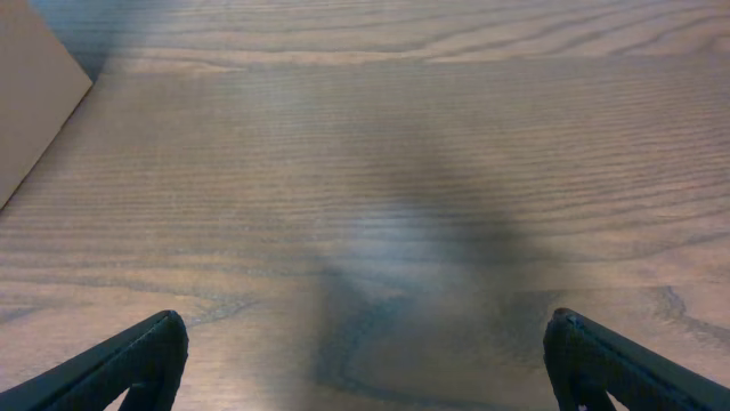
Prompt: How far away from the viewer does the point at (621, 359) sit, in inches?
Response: 2.8 in

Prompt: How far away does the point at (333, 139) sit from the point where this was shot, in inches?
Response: 9.7 in

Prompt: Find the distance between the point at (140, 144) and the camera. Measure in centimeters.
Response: 24.9 cm

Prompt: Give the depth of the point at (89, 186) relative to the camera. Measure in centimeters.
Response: 23.2 cm

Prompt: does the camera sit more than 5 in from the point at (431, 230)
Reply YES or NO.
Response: YES

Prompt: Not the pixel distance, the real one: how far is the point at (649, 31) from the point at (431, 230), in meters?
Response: 0.259 m

